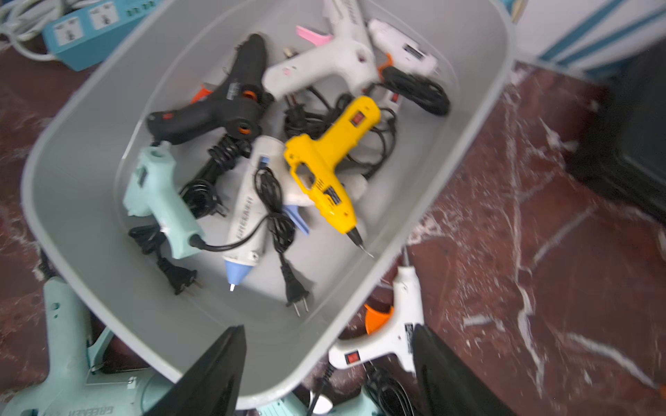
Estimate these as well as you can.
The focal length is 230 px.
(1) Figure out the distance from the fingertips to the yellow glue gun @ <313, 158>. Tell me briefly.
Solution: It measures 176 mm.
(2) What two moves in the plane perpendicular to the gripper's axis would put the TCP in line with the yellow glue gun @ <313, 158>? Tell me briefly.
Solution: Shift 16 mm left and 20 mm up.
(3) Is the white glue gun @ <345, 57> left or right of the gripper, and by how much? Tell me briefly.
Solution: About 20 mm right.
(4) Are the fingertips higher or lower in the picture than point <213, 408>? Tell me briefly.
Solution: In the picture, the fingertips appear higher than point <213, 408>.
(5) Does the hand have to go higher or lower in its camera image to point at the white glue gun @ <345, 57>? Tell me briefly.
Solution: Move up in the image.
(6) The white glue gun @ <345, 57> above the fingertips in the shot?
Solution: Yes.
